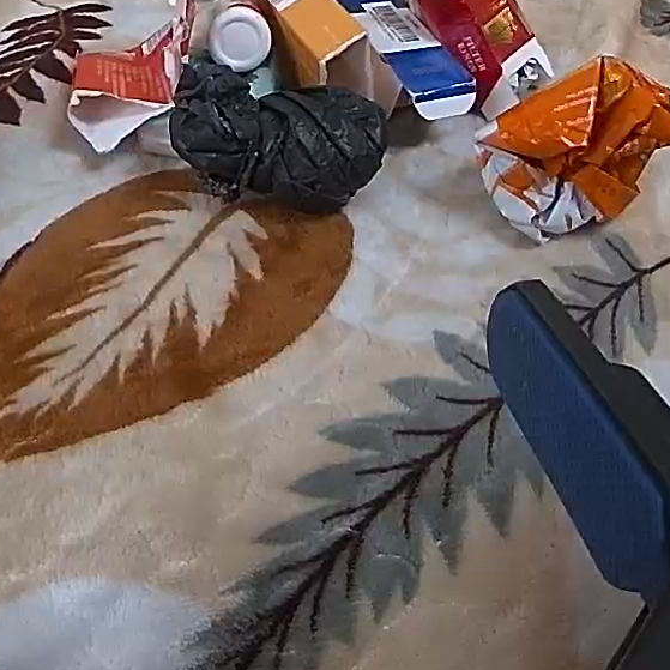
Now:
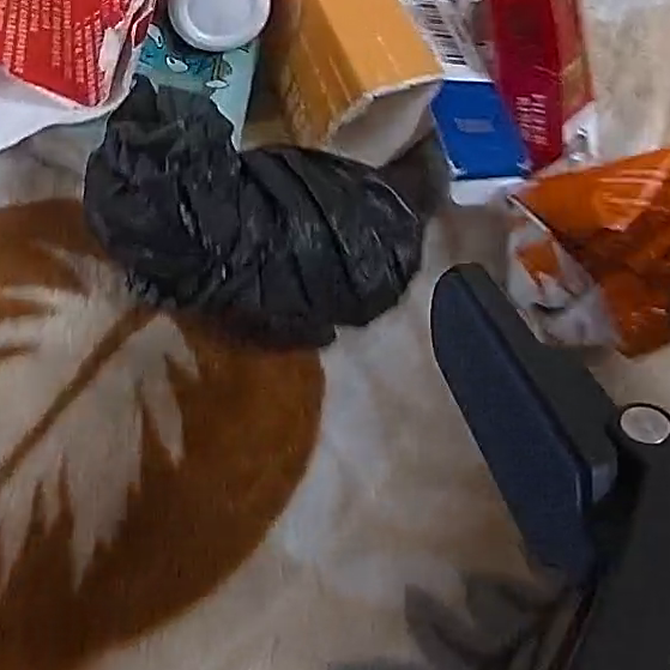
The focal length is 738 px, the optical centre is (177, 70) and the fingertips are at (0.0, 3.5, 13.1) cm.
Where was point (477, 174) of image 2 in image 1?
[432, 95]
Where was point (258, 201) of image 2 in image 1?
[271, 116]
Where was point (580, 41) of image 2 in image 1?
out of view
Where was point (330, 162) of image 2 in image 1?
[315, 92]
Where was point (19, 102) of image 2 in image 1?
[128, 114]
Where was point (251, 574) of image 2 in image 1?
[317, 333]
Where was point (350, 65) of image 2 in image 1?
[309, 49]
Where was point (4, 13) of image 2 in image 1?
[109, 74]
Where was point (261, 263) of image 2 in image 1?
[280, 148]
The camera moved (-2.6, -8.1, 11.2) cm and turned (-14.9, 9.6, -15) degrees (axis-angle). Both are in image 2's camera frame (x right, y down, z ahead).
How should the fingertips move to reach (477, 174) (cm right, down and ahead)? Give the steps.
In image 1: (432, 95)
Lens distortion: large, but it mostly cancels out here
Corrected for the turn = (432, 95) rotated by (14.9, -9.6, 15) degrees = (314, -47)
Shift in y = -47 - 174 = -221 px
Pixels from centre = -47 - 70 = -117 px
Depth = (focal length * move down - pixels from centre * move ahead) / shift = (738 * (-8.1) - (-117) * 11.2) / (-221) = (-5977.8 - (-1310.4)) / (-221) = -4667.4 / (-221) = 21.1 cm
Right of the camera ≈ 9.2 cm
Down from the camera ≈ 3.2 cm
From the fingertips = (right, down, depth) - fingertips = (9.2, 3.2, 21.1) - (0.0, 3.5, 13.1) = (9.2, -0.3, 8.0) cm
Between the fingers? no
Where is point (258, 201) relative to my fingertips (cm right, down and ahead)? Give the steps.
In image 1: (271, 116)
Lens distortion: small
Corrected for the turn = (271, 116) rotated by (14.9, -9.6, 15) degrees = (158, -69)
Shift in y = -69 - 201 = -270 px
Pixels from centre = -69 - 70 = -139 px
Depth = (focal length * move down - pixels from centre * move ahead) / shift = (738 * (-8.1) - (-139) * 11.2) / (-270) = (-5977.8 - (-1556.8)) / (-270) = -4421 / (-270) = 16.4 cm
Right of the camera = (x - centre x) * depth / focal length = (258 - 177) * 16.4 / 738 = 1.8 cm
Down from the camera = (y - centre y) * depth / focal length = (201 - 70) * 16.4 / 738 = 2.9 cm
From the fingertips = (right, down, depth) - fingertips = (1.8, 2.9, 16.4) - (0.0, 3.5, 13.1) = (1.8, -0.6, 3.3) cm
Between the fingers? no
